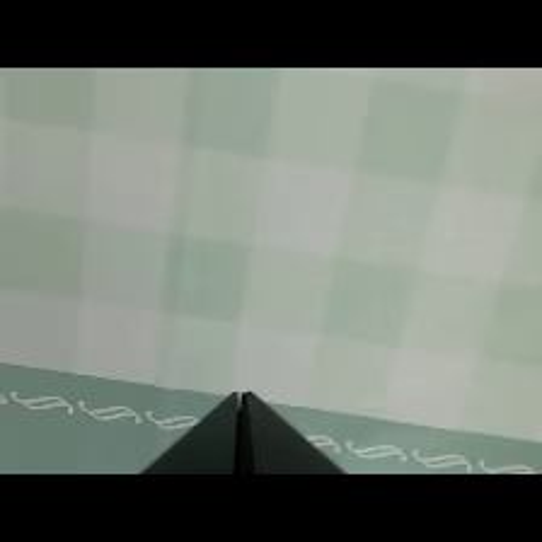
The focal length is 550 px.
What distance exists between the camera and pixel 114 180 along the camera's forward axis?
26.1 centimetres

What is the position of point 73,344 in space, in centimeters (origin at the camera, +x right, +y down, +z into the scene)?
(-8.4, 2.3, 28.8)

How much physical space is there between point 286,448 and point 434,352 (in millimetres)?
165

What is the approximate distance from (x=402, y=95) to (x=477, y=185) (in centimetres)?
5.5

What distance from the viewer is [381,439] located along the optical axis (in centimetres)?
30.1

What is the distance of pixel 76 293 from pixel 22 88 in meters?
0.098

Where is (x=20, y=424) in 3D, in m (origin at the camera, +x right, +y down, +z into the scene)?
(-0.117, 0.067, 0.302)

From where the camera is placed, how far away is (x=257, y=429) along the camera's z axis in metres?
0.160

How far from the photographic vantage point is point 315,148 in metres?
0.254

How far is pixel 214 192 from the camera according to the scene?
0.261 metres

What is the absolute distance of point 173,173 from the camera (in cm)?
25.9

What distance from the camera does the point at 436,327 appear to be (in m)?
0.280

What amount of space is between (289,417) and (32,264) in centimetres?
15.4

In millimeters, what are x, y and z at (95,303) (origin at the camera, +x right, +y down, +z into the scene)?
(-71, 1, 280)

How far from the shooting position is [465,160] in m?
0.254

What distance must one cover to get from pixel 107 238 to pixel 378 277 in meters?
0.134

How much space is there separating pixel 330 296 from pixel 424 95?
101 mm

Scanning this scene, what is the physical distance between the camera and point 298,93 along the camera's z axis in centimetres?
24.7
